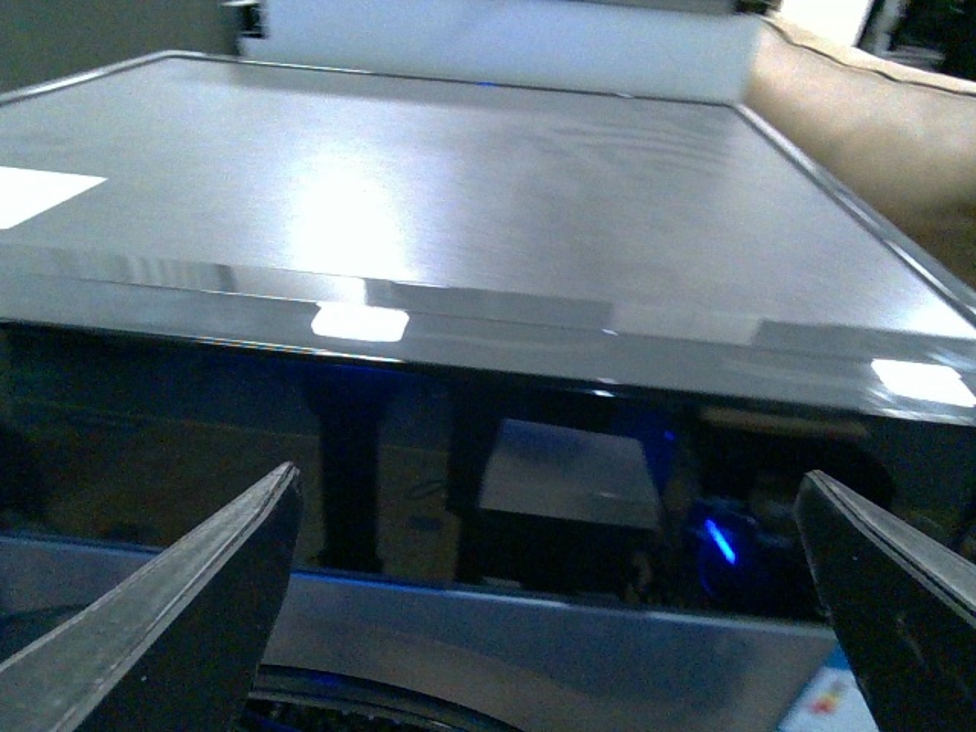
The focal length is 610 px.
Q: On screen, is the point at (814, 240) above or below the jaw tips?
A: above
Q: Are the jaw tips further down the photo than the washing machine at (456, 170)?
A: yes
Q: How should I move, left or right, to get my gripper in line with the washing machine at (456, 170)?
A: left
